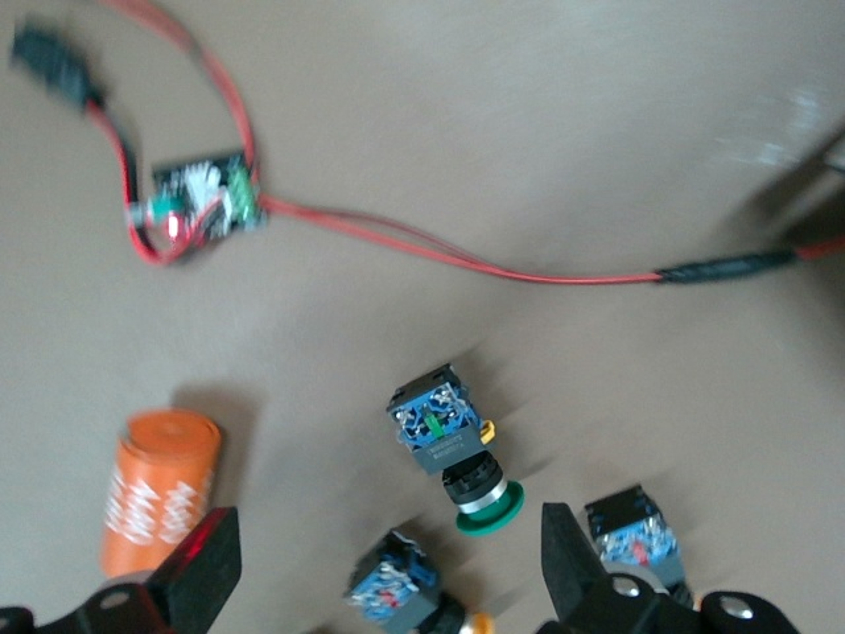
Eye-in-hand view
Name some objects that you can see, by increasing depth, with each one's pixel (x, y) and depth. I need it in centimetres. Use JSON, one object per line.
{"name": "black cable connector", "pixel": [65, 73], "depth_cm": 22.5}
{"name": "black cable connector", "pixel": [716, 270], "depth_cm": 23.3}
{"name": "small circuit board", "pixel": [215, 197], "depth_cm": 23.5}
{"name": "red wire", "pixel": [194, 234], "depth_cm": 24.2}
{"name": "orange can", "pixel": [163, 473], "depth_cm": 24.3}
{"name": "red wire", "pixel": [398, 226], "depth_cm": 24.5}

